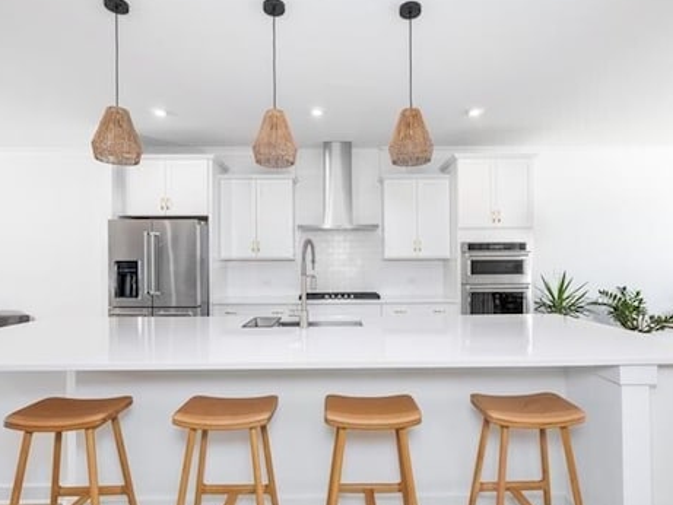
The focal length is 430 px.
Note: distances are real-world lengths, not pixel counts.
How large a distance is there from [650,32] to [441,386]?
240 cm

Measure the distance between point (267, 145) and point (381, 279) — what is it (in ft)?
10.1

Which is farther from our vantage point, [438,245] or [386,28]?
[438,245]

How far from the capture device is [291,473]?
2.02 m

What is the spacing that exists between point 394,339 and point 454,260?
2.71 metres

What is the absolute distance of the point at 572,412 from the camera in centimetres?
162

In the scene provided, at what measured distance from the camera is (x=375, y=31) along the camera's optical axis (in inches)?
98.2

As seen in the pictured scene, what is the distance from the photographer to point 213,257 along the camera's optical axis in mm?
4486

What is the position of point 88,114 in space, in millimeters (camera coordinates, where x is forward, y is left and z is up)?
(3843, 2165, 1201)

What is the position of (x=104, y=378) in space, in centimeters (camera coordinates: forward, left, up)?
(202, 109, -59)

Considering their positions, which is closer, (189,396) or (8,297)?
(189,396)

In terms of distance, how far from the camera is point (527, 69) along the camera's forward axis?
3017 millimetres

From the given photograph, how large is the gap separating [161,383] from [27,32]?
2.15m

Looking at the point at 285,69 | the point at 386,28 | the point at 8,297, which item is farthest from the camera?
the point at 8,297

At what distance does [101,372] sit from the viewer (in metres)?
2.03

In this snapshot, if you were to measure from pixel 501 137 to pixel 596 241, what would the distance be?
1725mm

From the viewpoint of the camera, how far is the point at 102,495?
1.79 meters

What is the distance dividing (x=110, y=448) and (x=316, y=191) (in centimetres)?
350

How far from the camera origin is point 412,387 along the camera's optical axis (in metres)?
2.02

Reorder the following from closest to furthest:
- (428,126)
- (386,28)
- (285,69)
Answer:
(386,28), (285,69), (428,126)

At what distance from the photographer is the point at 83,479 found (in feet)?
6.63

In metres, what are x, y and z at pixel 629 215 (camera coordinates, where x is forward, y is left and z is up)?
(5.03, -3.44, 0.43)

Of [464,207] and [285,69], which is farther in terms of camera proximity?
[464,207]
